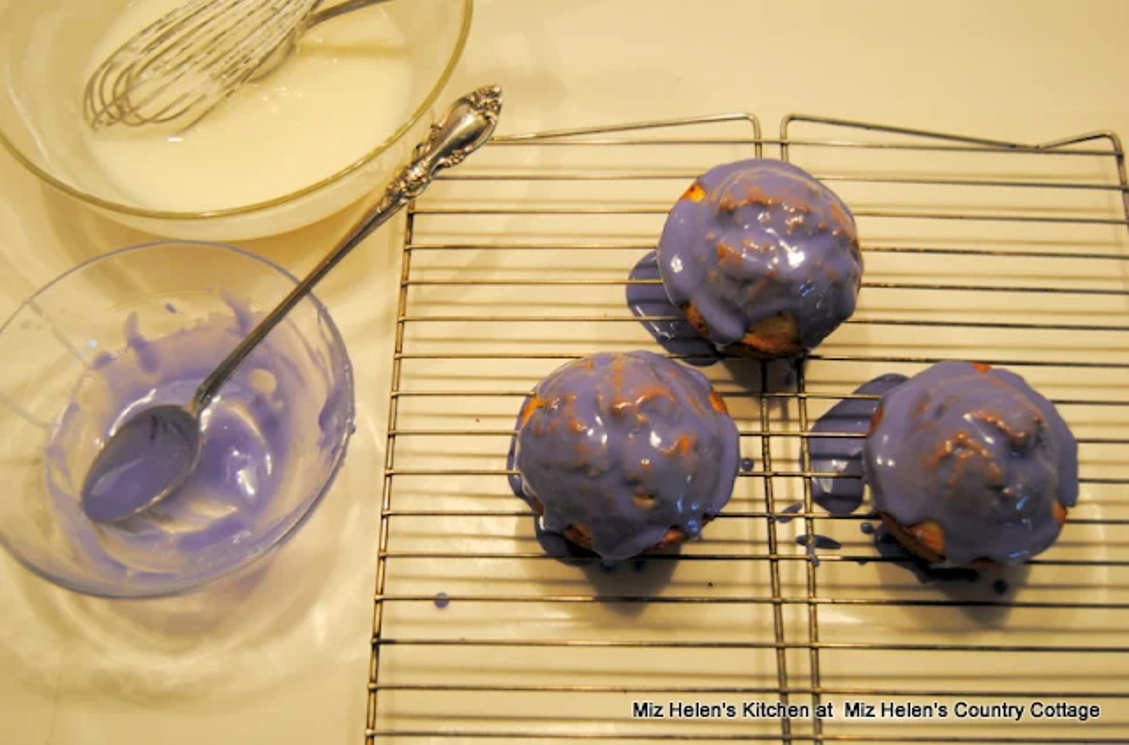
Operator: how long the metal spoon at (177, 429) in real life
Robot: 6.9 inches.
Operator: how long the decorative spoon handle at (397, 195) in real life
Robot: 5.1 inches.
Operator: How wide should I open the fingers to get around the glazed muffin at (625, 452)?
Robot: 2.5 inches.
